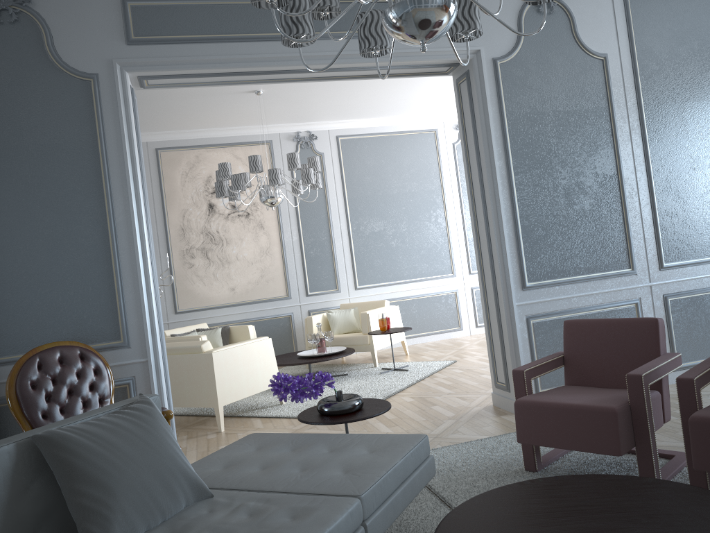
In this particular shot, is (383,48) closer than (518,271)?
Yes

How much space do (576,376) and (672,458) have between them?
1.68 ft

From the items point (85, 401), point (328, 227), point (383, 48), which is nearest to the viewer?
point (383, 48)

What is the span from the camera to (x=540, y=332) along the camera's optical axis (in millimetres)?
3783

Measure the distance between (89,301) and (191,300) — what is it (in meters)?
3.67

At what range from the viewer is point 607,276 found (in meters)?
3.91

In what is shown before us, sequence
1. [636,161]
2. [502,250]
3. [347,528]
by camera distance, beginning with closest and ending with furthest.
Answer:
1. [347,528]
2. [502,250]
3. [636,161]

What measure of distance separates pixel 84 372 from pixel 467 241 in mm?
5459

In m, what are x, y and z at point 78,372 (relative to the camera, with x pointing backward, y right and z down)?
(-2.94, -1.32, 0.56)

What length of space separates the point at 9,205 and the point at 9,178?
0.44ft

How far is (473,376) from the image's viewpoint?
505 centimetres

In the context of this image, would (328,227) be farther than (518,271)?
Yes

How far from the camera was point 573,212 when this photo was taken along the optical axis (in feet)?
12.7

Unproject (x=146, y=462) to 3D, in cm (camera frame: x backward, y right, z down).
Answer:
(-170, -58, 57)

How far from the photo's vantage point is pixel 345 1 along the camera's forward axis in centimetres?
358

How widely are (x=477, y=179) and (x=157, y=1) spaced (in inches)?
83.6

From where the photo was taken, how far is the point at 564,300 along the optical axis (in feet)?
12.6

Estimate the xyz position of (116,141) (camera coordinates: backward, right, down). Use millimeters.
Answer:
(-3235, -1253, -602)

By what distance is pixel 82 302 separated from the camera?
10.4 ft

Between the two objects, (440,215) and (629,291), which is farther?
(440,215)

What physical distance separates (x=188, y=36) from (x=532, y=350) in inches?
106

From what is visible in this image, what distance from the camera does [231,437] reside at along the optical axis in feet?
13.3

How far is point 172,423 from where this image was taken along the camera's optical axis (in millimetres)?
3325
